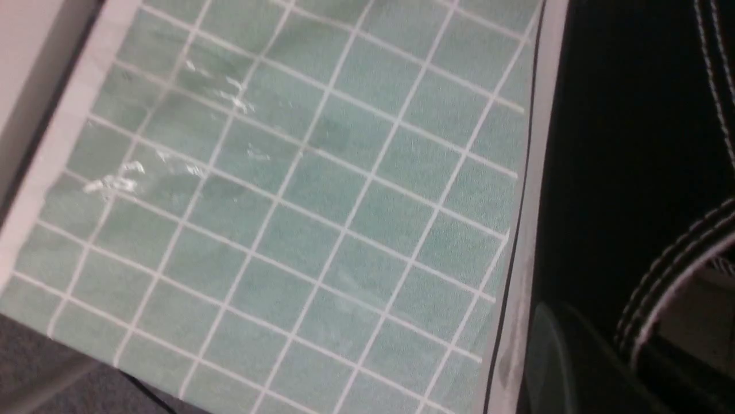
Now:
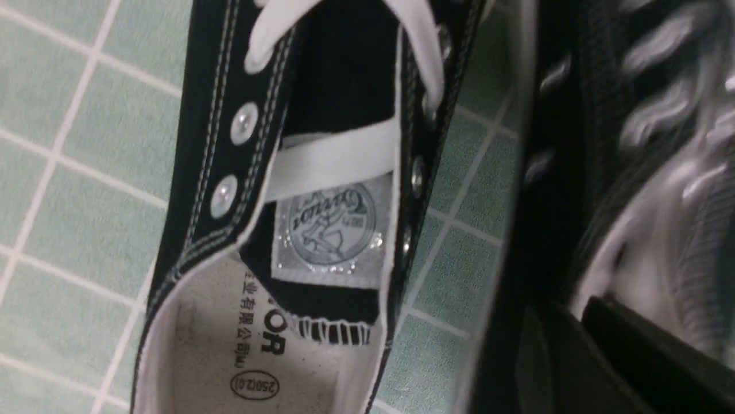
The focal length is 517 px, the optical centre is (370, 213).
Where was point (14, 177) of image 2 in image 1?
[348, 186]
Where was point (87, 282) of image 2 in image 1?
[384, 248]
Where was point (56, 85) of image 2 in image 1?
[376, 134]
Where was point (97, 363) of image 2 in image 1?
[385, 298]
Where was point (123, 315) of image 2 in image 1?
[403, 269]
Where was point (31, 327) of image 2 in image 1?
[349, 274]
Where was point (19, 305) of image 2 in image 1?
[344, 260]
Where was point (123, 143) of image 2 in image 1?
[410, 167]
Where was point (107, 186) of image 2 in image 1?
[399, 192]
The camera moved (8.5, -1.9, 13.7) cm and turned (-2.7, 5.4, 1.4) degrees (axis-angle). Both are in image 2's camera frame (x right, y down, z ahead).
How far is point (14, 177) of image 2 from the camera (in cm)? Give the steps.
Same point in image 1: (348, 186)
Lens distortion: small
With the camera's turn undone = (348, 186) rotated by (2.7, -5.4, -1.4) degrees = (298, 162)
Disparity in x = 298 − 14 = 284 px
Pixels from centre = 298 − 370 = -72 px
Depth = (focal length × move right − pixels from centre × move ahead) ÷ disparity = (517 × 8.5 − (-72) × 13.7) ÷ 284 = (4394.5 − (-986.4)) ÷ 284 = 5380.9 ÷ 284 = 18.9 cm
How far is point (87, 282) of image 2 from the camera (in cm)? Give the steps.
Same point in image 1: (384, 248)
Lens distortion: small
With the camera's turn undone = (384, 248) rotated by (2.7, -5.4, -1.4) degrees = (336, 224)
Disparity in x = 336 − 87 = 249 px
Pixels from centre = 336 − 370 = -34 px
Depth = (focal length × move right − pixels from centre × move ahead) ÷ disparity = (517 × 8.5 − (-34) × 13.7) ÷ 249 = (4394.5 − (-465.8)) ÷ 249 = 4860.3 ÷ 249 = 19.5 cm
